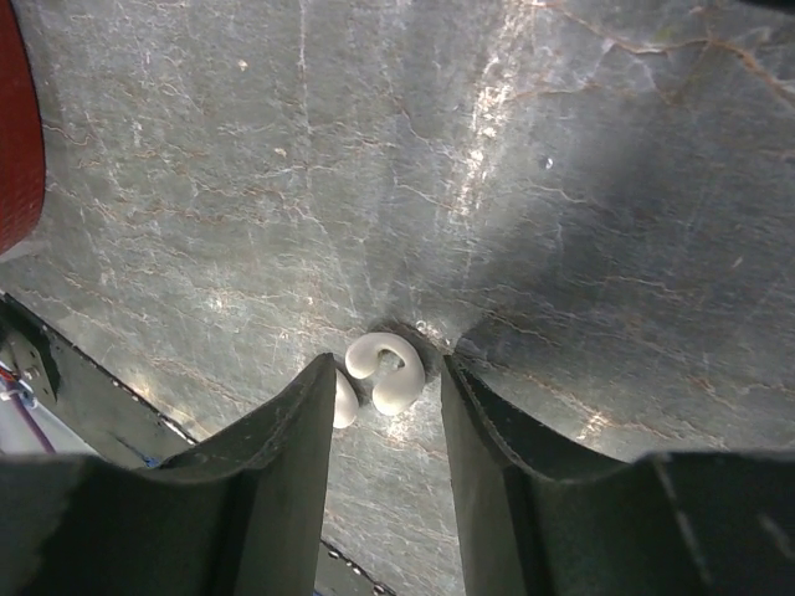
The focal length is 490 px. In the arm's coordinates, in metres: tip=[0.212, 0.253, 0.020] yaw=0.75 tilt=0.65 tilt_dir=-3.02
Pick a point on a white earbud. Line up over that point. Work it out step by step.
White earbud: pixel (345, 404)
Spot straight below the gripper: (400, 355)
Error right in the image ≈ -0.022 m
Error up in the image ≈ -0.028 m
Image right, in the arm's axes = (cos(yaw), sin(yaw)) = (cos(0.75), sin(0.75)) = (0.732, 0.682)
Image up, in the arm's axes = (-sin(yaw), cos(yaw)) = (-0.682, 0.732)
Move = error right × image right + error up × image up = -0.022 × (0.732, 0.682) + (-0.028) × (-0.682, 0.732) = (0.003, -0.036) m
Target = tip + move = (0.212, 0.253) + (0.003, -0.036) = (0.215, 0.217) m
Length of the move = √(0.003² + (-0.036)²) = 0.036 m
Lined up before moving (within 0.02 m)? 0.036 ≥ 0.02, so no
